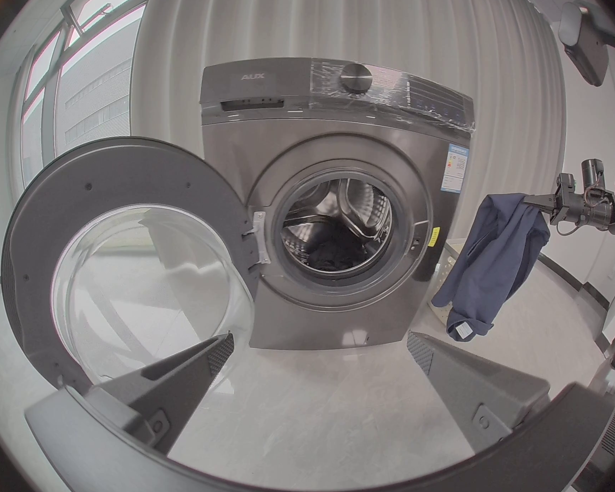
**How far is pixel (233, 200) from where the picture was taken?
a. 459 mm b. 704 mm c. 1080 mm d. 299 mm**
d

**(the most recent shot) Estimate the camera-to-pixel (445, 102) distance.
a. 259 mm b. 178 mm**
a

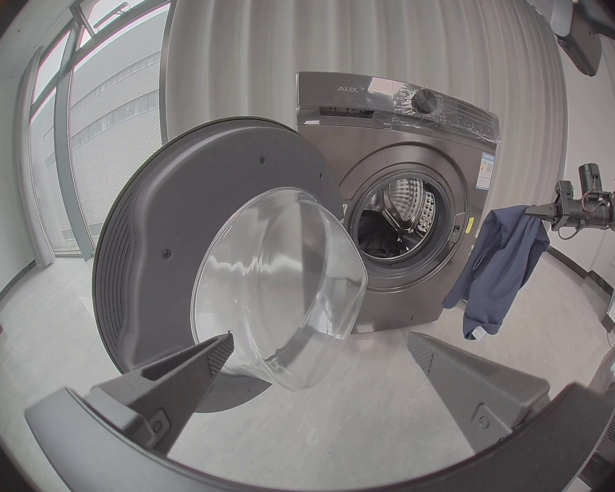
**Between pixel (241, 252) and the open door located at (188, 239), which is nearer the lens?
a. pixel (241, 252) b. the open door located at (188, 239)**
b

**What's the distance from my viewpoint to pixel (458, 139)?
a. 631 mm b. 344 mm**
b

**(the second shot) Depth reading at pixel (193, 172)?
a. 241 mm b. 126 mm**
b

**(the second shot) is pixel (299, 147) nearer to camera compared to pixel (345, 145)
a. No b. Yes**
b

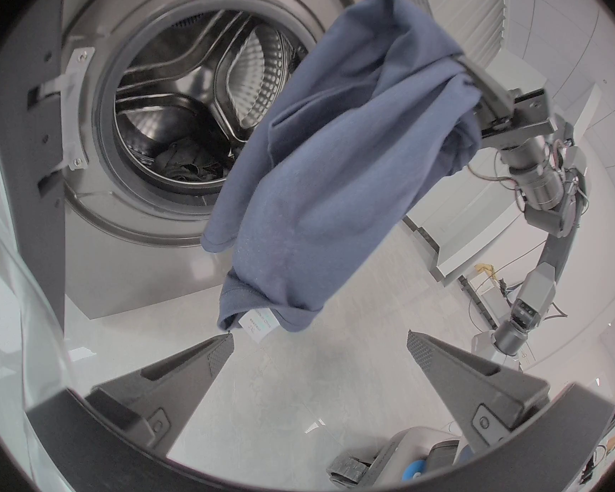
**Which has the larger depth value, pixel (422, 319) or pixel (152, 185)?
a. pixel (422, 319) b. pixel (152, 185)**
a

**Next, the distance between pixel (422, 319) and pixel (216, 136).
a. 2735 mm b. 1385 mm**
b

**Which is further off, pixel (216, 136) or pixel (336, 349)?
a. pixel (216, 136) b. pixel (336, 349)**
b

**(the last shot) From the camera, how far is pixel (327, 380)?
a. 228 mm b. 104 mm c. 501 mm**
c

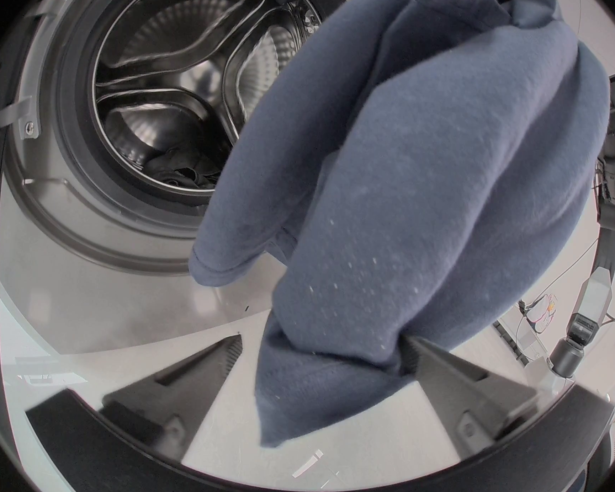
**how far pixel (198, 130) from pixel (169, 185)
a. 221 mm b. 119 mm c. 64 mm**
a

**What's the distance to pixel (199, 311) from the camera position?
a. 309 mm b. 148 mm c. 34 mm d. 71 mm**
a

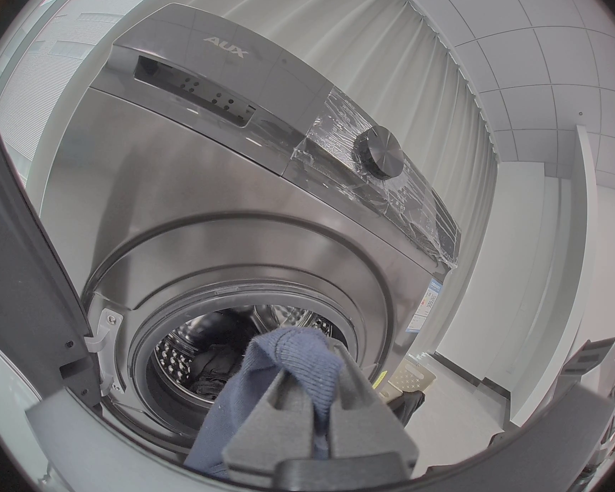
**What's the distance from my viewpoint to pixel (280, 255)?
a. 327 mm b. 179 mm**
b

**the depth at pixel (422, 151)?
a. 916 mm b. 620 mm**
a

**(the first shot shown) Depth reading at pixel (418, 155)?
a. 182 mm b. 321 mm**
b

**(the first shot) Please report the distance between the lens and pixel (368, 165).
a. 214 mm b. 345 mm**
b

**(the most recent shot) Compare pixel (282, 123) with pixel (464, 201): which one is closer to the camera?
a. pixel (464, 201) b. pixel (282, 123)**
b

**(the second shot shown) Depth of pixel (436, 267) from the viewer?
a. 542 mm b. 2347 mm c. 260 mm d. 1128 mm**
a

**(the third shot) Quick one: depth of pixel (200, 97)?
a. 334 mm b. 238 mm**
a

